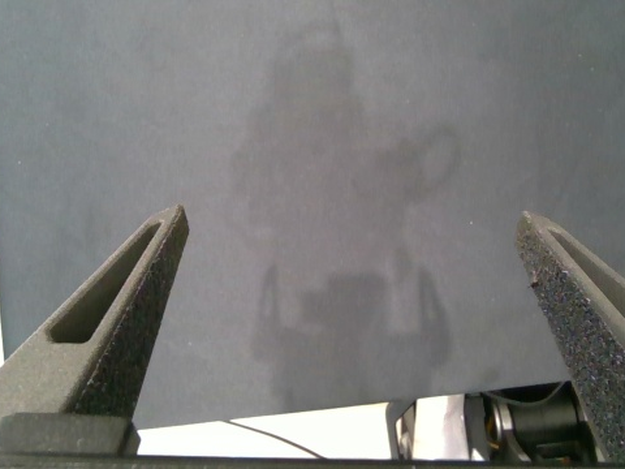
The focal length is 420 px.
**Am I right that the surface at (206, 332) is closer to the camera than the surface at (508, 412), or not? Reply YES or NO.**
YES

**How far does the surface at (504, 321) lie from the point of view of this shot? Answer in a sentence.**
From the look of it, the surface at (504, 321) is 289 millimeters from the camera.

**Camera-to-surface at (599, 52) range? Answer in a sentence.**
From the lens, the surface at (599, 52) is about 298 millimeters away.

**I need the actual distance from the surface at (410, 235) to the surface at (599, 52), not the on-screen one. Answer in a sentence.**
The vector from the surface at (410, 235) to the surface at (599, 52) has a length of 189 millimeters.

